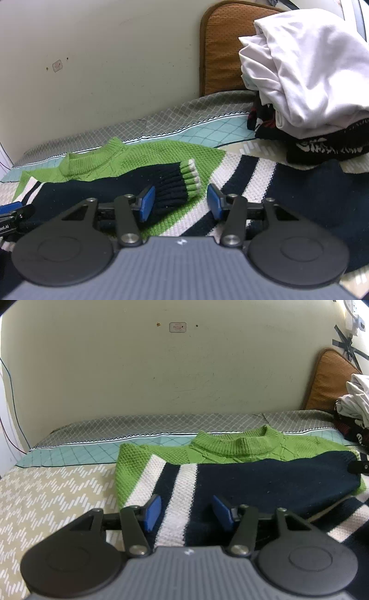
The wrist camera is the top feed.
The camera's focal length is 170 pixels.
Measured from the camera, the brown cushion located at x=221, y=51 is 0.267 metres away.
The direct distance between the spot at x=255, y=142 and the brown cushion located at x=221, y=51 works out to 0.185 metres.
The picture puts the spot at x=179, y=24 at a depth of 0.242 metres.
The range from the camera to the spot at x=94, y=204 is 0.082 metres.
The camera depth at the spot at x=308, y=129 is 0.145 metres.
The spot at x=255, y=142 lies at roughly 0.204 metres from the camera.
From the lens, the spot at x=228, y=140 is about 0.221 metres away.
